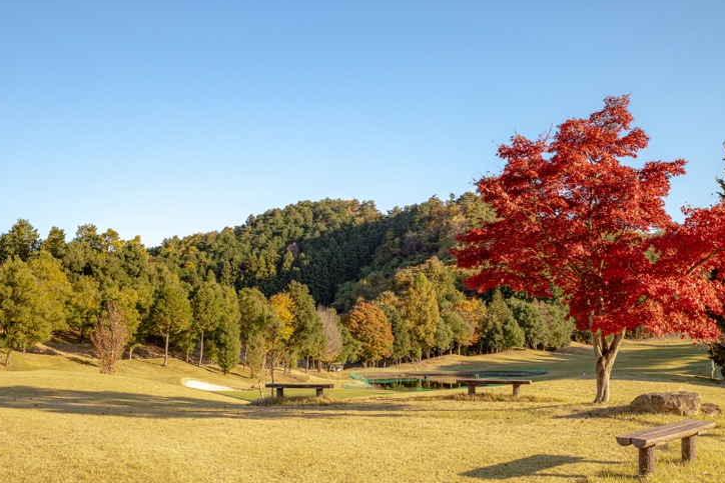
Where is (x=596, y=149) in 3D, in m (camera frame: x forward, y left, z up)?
(16.51, -6.91, 2.72)

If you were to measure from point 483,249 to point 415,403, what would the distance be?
5.80 m

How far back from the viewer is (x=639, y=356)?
212ft

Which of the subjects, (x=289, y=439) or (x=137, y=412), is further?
(x=137, y=412)

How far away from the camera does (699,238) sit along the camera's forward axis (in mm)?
14557

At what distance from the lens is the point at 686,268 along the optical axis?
15581mm

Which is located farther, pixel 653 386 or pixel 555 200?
pixel 653 386

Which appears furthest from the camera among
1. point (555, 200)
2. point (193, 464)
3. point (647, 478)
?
point (555, 200)

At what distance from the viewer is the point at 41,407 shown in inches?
730

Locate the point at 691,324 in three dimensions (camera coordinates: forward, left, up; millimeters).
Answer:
(15312, -8933, -2252)

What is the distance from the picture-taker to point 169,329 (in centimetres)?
6291

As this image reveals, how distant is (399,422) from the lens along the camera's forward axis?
607 inches

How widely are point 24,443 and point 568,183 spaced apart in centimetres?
1487

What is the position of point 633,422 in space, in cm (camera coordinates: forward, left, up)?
(1415, -670, -446)

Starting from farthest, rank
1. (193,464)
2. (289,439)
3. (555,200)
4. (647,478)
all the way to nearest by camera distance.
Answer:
1. (555,200)
2. (289,439)
3. (193,464)
4. (647,478)

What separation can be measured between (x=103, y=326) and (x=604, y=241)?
118ft

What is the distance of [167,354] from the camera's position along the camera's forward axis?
65.6 m

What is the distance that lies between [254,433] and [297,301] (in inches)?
1973

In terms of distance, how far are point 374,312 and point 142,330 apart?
25.9 meters

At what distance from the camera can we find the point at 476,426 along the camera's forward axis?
47.9ft

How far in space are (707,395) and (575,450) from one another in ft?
35.6

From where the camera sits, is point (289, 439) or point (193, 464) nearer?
point (193, 464)

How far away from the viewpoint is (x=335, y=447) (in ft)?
40.4
